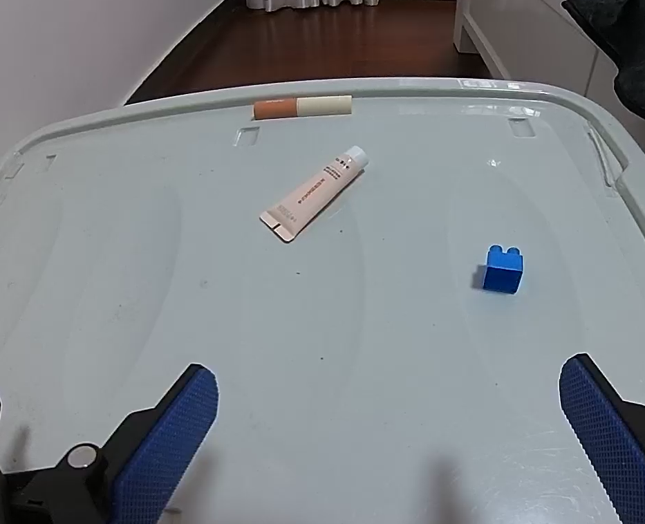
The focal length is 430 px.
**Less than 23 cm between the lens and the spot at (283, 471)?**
Yes

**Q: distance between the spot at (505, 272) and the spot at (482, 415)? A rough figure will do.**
8 cm

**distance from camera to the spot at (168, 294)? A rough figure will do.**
25 cm

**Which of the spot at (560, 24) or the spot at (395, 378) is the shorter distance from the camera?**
The spot at (395, 378)

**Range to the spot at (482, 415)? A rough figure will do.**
18 cm

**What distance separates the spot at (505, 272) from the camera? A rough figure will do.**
21 cm

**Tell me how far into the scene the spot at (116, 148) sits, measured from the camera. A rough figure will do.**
36 cm

